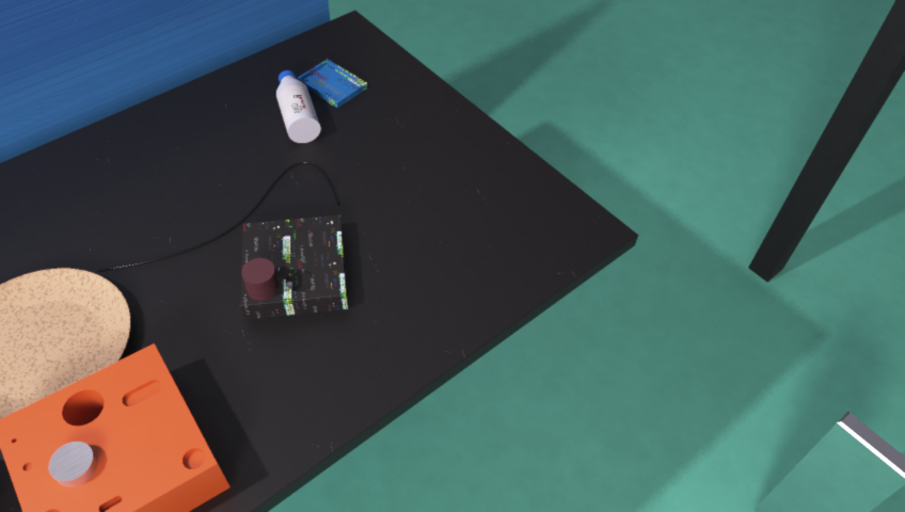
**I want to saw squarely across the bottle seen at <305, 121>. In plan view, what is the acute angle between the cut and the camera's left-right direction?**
21°

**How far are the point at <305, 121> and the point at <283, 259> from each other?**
11.1 inches

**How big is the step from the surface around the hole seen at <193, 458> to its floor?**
0.3 inches

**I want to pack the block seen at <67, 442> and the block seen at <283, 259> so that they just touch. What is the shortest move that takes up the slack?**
4.7 inches

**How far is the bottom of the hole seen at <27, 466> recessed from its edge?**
0.2 inches

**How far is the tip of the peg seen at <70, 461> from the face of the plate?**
0.6 inches

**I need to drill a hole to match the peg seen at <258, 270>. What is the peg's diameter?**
1.7 inches

